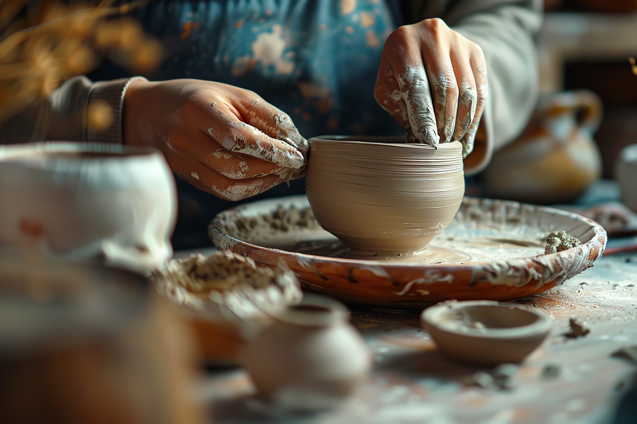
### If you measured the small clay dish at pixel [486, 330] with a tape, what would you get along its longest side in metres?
Around 0.08 m.

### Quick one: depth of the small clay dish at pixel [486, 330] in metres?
Around 0.59 m.

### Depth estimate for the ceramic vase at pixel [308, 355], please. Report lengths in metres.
Around 0.51 m.

